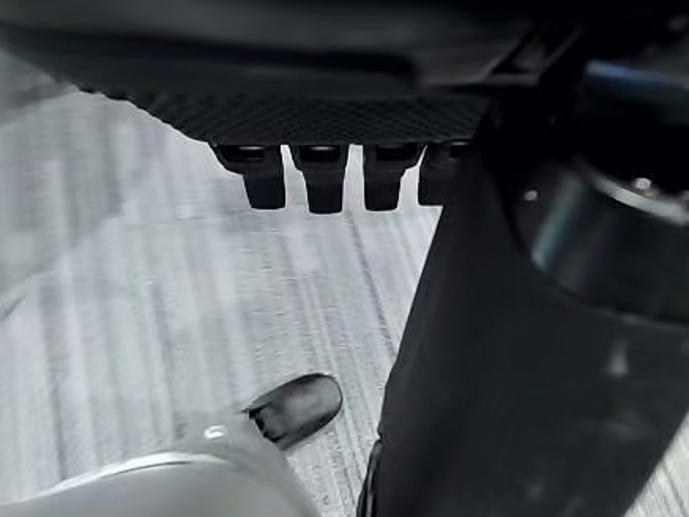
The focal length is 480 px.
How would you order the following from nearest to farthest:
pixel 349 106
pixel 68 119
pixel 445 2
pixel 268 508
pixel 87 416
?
pixel 445 2, pixel 349 106, pixel 268 508, pixel 87 416, pixel 68 119

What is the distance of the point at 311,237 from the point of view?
69.8 cm

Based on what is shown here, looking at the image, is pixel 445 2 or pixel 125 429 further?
pixel 125 429

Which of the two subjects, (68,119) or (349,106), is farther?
(68,119)

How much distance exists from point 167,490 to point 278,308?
524 millimetres

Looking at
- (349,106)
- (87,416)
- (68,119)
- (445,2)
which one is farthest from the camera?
(68,119)

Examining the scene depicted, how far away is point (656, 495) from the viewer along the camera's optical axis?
2.075 feet

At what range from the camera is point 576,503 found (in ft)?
0.20

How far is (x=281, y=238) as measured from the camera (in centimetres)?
69.0

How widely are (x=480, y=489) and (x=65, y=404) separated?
0.63 meters

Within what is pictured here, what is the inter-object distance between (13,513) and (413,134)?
0.320 ft

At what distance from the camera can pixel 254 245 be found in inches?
26.70

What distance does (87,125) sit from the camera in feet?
2.31

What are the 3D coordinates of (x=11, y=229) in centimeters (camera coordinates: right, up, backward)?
(-43.4, 3.7, -63.2)

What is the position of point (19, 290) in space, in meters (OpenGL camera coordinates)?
(-0.409, -0.041, -0.607)

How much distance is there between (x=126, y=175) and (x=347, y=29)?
71.2 cm

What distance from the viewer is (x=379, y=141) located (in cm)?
8.4

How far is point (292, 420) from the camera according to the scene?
0.58 metres

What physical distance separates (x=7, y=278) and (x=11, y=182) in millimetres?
137

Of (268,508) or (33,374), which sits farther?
(33,374)

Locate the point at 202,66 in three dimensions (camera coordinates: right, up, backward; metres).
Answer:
(-0.017, 0.023, -0.058)

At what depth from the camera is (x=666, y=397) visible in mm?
52
